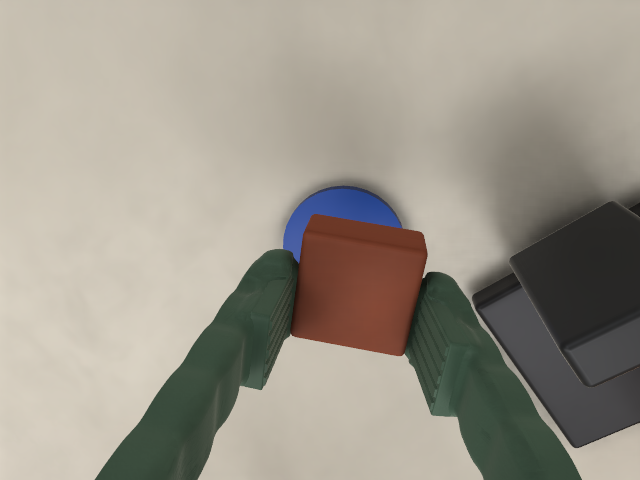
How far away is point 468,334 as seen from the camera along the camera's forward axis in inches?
5.54

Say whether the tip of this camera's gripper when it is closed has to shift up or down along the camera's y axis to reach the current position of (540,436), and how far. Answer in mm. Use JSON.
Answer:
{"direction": "down", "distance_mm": 19}

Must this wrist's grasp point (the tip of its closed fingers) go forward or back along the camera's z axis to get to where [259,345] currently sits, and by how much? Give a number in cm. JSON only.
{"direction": "back", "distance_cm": 3.6}

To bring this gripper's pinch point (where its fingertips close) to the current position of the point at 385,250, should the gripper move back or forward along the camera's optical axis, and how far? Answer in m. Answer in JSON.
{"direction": "back", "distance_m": 0.020}

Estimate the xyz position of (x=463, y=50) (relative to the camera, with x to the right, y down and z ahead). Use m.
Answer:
(0.061, -0.080, 0.210)

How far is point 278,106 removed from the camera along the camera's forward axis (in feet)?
0.748

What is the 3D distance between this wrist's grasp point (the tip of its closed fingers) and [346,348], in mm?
101

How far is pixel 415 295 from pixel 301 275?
3.7 cm

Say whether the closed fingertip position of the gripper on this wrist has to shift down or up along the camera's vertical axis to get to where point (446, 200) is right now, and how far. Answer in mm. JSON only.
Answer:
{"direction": "up", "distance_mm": 41}

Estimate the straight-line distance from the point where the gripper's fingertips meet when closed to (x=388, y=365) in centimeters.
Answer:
10.8

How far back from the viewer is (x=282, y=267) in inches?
6.27

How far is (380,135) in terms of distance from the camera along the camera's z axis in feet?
0.745

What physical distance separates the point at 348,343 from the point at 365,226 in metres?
0.040

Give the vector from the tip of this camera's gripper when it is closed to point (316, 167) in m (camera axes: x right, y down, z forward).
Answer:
(-0.013, -0.057, 0.061)

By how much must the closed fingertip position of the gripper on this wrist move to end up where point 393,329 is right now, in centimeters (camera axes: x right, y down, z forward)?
(1.3, 0.7, -1.1)

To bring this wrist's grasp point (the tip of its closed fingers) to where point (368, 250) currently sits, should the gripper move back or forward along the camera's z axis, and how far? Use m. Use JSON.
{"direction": "back", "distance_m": 0.019}

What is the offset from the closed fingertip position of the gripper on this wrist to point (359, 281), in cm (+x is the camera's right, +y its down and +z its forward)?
(0.1, -0.9, -1.5)

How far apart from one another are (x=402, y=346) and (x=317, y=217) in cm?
5.2

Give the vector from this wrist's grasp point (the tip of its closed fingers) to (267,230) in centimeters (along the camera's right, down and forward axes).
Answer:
(-3.8, -2.8, 7.6)

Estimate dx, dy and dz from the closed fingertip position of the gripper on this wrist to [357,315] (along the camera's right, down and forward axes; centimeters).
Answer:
(0.1, 0.2, -1.1)
